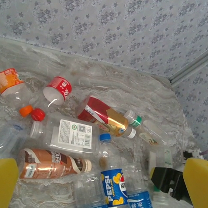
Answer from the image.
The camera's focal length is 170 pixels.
Determine whether the brown-label bottle at <50, 163> is within 20 centimetres of the end-effector fingertips. Reply YES or NO.
Answer:
NO
Find how much the Pepsi bottle at <112, 184> is above or below the end effector axis, per the wrist camera. Tell me briefly.
Answer:
About 26.2 centimetres down.
Should the hand be moved left or right to match up with the Pepsi bottle at <112, 184>? Tell me briefly.
Answer:
Going by the photo, right.
How long is a straight line from the fingertips to the orange-label bottle at <8, 83>? Tell me briefly.
Answer:
Roughly 36.3 centimetres.
teleop check: sideways distance from claw to the red-and-gold bottle at <102, 116>? Tell me briefly.
Answer:
From here, 0.7 centimetres right.
Forward gap along the gripper's axis between gripper tips and the white-label bottle at <72, 134>? Tell me briefly.
Answer:
26.4 centimetres ahead.
The gripper needs to line up with the red-label bottle at <57, 88>; what side-to-side move does that take? Tell me briefly.
Answer:
About 10.6 centimetres left.
Estimate how much forward motion is left before the fingertips draw even with the Pepsi bottle at <112, 184>. Tell me briefly.
Answer:
Approx. 20.3 centimetres.
